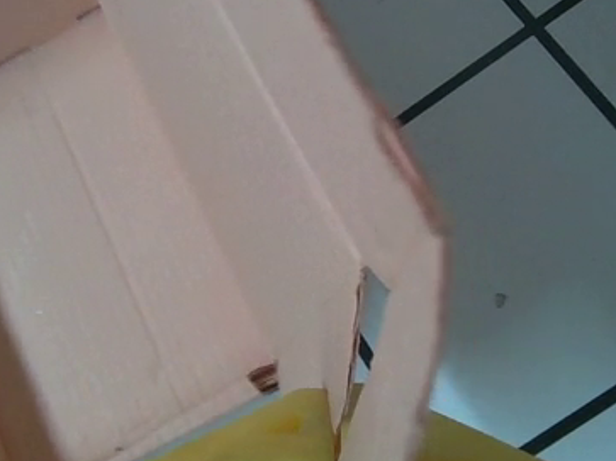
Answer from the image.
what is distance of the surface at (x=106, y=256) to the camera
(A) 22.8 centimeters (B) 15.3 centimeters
(A)
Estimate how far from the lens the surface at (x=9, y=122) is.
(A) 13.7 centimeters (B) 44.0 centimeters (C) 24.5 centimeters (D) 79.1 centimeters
(C)
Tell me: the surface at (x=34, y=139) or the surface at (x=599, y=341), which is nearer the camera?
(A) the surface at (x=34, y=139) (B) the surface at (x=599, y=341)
(B)
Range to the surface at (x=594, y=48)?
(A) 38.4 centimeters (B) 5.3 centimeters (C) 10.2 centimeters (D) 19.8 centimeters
(D)
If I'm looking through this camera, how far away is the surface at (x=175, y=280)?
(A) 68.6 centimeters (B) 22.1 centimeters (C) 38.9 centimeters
(B)
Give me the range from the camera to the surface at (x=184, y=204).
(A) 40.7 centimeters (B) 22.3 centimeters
(B)
